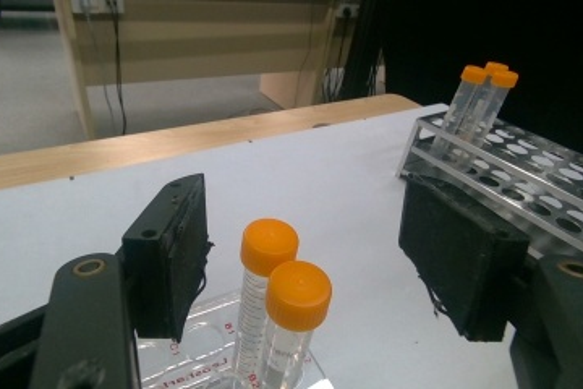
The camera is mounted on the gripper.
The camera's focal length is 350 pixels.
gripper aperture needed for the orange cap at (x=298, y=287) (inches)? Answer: about 0.7 inches
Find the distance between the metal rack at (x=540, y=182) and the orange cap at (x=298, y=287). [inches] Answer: about 11.1 inches
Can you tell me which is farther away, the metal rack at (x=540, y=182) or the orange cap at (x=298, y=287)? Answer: the metal rack
